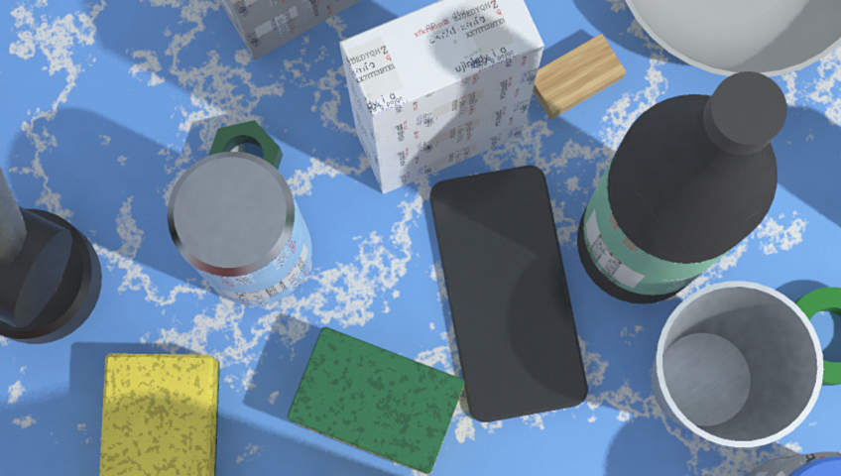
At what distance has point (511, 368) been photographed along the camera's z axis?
2.818ft

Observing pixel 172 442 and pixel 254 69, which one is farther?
pixel 254 69

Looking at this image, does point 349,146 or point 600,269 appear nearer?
point 600,269

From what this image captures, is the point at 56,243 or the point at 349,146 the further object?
the point at 349,146

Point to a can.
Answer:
(240, 227)

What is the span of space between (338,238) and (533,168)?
12.3cm

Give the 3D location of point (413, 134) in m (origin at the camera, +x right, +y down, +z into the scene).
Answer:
(-0.004, -0.054, 0.774)

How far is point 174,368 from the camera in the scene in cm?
83.8

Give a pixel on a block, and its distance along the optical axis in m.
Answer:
(577, 76), 0.882 m

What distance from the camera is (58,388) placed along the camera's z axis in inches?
34.10

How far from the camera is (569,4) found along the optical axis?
0.91m

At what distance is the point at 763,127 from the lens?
58.2 centimetres

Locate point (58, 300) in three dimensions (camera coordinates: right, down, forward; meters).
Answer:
(-0.206, 0.036, 0.840)

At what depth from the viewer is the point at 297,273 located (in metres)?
0.84

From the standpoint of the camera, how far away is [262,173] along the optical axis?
763 millimetres

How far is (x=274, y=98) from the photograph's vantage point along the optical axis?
0.90 metres

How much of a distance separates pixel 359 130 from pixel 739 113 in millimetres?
314

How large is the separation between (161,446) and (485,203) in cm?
23.4

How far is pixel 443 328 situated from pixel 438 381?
1.90 inches
